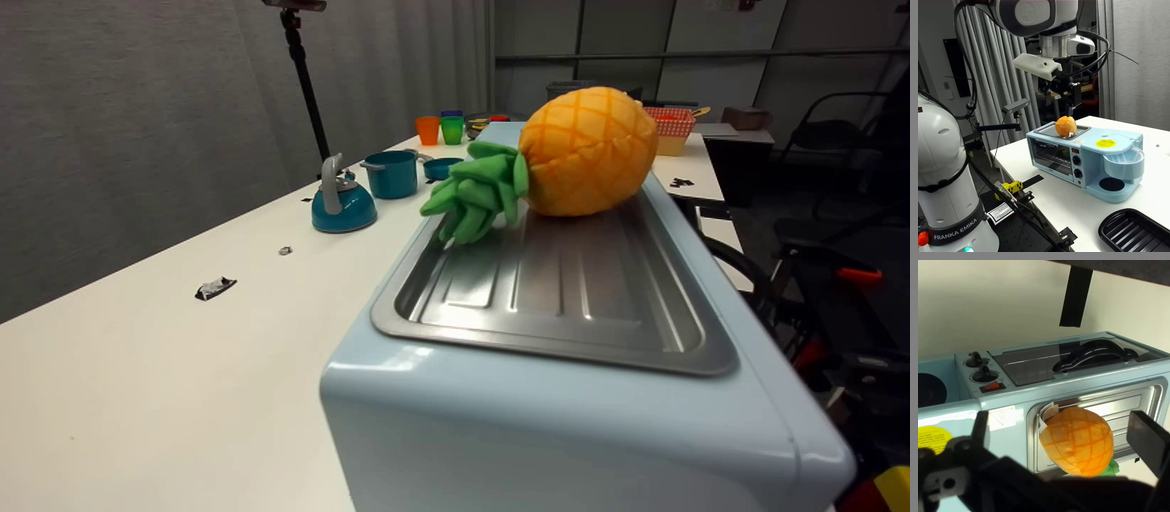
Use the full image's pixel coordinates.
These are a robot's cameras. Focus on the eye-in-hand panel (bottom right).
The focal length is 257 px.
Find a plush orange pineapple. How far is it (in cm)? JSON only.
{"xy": [1077, 442], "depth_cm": 30.3}
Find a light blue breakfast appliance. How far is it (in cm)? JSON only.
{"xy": [1007, 450], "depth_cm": 34.2}
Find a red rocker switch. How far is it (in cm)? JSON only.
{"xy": [992, 386], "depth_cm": 32.9}
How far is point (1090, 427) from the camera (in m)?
0.311
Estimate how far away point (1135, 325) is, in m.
0.570
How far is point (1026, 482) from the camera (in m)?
0.086
